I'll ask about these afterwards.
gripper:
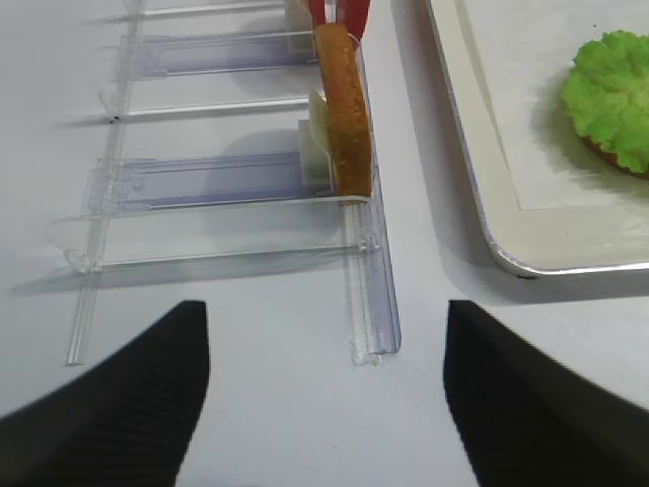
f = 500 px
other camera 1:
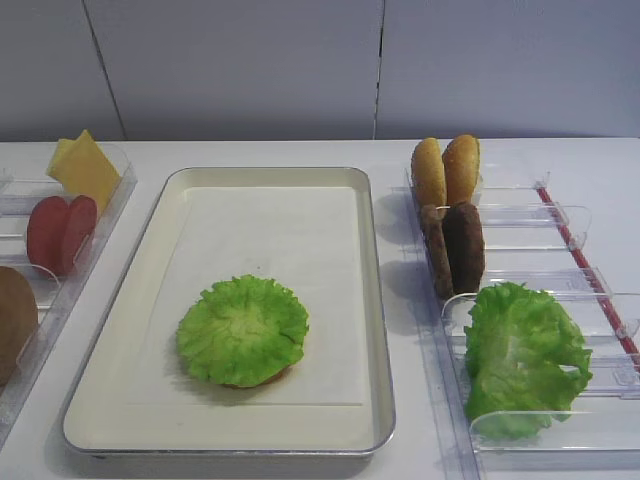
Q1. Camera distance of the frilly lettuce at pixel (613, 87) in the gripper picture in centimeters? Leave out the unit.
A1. 30.4

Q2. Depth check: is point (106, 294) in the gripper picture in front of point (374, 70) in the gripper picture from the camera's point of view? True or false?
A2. True

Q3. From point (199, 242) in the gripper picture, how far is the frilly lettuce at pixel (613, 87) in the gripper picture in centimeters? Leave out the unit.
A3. 27.2

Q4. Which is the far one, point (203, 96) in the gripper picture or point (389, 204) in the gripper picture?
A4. point (203, 96) in the gripper picture

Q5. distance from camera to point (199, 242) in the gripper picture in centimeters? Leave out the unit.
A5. 31.5

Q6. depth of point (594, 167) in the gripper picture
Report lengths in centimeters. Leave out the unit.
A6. 31.8

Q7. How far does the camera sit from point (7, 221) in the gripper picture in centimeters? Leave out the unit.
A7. 33.0

